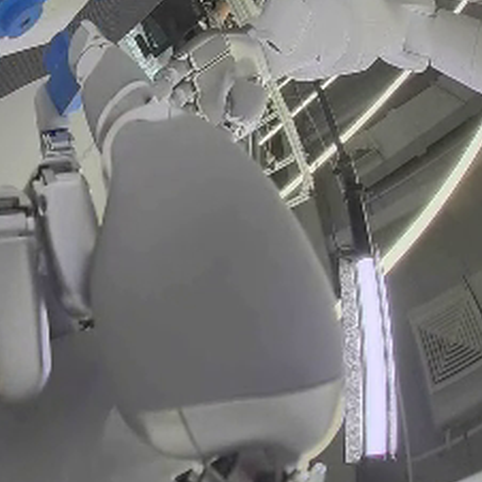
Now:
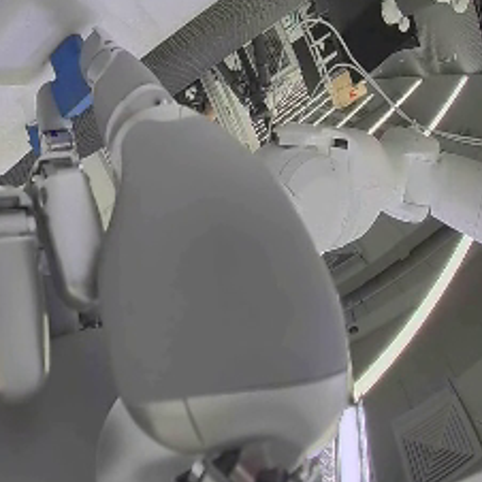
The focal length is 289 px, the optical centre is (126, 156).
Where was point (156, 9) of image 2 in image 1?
out of view
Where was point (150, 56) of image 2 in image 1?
out of view
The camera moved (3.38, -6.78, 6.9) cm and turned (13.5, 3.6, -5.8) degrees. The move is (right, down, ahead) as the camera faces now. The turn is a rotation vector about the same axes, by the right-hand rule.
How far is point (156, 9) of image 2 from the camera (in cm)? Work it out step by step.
Same point in image 1: out of view, so can't triangulate
Depth by eye ≈ 17.1 cm
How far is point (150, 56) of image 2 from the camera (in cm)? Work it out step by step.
Same point in image 1: out of view, so can't triangulate
Depth by eye ≈ 27.7 cm
